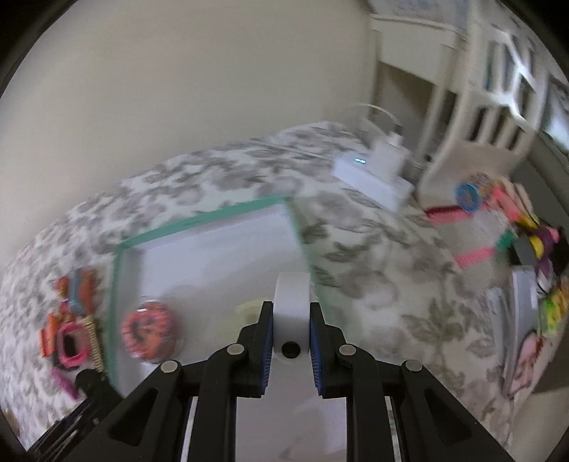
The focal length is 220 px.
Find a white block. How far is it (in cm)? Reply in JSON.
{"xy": [291, 313], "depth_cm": 10.6}
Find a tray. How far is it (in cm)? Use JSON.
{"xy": [199, 219], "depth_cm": 24.4}
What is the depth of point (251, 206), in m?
0.251
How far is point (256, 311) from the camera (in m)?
0.178
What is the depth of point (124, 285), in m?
0.217
